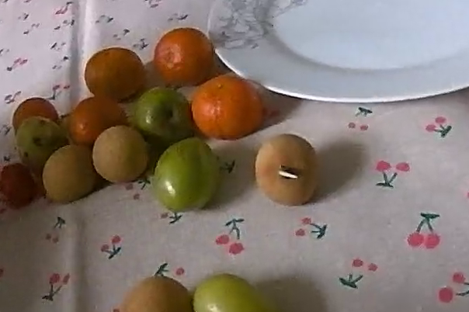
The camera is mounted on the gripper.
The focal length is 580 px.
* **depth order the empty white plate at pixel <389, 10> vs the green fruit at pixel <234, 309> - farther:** The empty white plate.
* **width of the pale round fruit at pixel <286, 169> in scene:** 2.7 centimetres.
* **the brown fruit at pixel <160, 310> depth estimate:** 20.0 centimetres.
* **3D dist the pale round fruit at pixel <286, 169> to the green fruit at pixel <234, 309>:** 6.3 centimetres.
